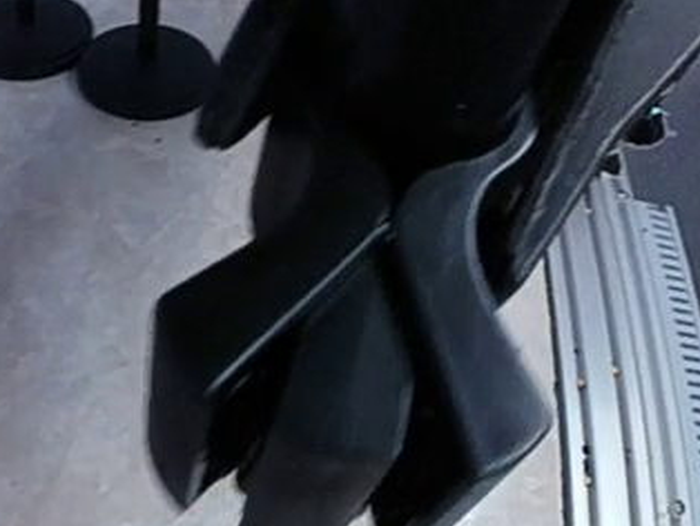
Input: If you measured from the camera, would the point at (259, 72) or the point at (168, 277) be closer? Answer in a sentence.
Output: That would be the point at (259, 72).
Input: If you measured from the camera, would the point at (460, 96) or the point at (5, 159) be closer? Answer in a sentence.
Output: That would be the point at (460, 96).
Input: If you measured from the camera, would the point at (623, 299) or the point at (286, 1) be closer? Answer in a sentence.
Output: That would be the point at (286, 1).
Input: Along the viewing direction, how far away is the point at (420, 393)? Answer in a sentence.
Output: I'd say 4.3 inches.
